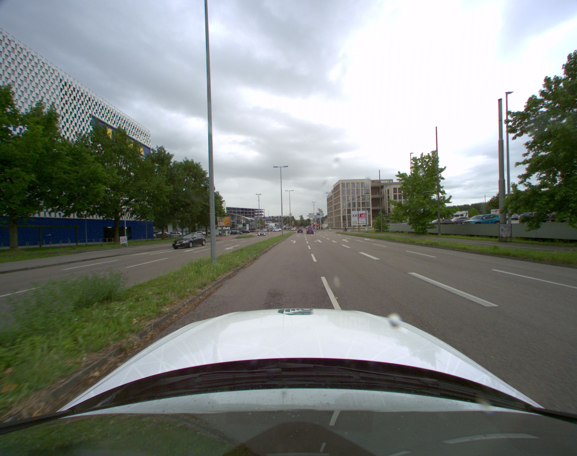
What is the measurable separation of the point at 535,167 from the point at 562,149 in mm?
1187

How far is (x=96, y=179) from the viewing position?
2113cm

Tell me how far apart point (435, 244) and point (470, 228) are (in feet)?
51.0

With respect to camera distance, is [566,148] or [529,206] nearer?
[566,148]

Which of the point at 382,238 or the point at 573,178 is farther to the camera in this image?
the point at 382,238

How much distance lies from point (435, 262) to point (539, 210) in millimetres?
8071

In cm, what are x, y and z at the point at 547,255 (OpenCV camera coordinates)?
(993, 113, 843)

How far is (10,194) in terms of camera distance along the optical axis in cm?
1937

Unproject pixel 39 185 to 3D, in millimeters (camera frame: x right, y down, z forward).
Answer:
(-21983, -3555, 18756)

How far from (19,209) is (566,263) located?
115ft

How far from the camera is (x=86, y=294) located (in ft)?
12.2

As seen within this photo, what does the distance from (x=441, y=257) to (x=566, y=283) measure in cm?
462

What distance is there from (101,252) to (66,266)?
871cm

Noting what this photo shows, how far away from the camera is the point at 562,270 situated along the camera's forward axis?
693cm

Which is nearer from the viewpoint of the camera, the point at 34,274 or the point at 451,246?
the point at 34,274

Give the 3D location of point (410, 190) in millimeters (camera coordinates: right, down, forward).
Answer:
(14813, -4483, 27148)

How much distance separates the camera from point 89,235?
40.0 metres

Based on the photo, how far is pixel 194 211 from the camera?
4302 cm

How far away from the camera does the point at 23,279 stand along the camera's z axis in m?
8.16

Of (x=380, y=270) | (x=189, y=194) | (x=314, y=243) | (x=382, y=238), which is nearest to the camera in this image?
(x=380, y=270)

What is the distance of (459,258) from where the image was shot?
986 cm

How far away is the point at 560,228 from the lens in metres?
17.1

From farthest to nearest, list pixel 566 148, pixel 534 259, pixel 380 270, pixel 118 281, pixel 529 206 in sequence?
pixel 529 206
pixel 566 148
pixel 534 259
pixel 380 270
pixel 118 281
